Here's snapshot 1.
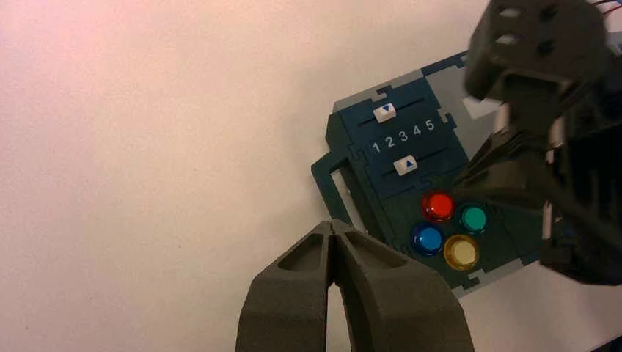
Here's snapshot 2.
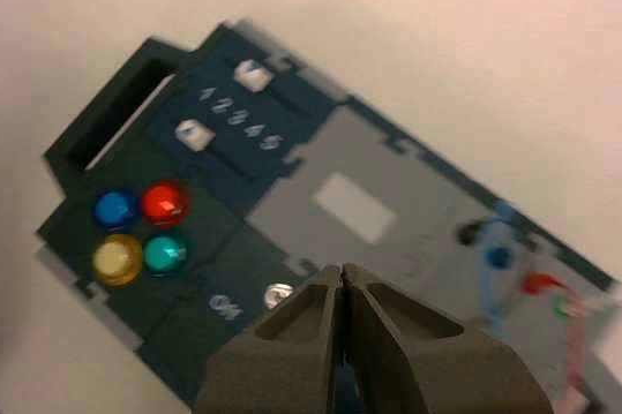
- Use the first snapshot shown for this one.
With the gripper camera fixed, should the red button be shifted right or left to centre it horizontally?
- left
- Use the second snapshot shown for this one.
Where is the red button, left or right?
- left
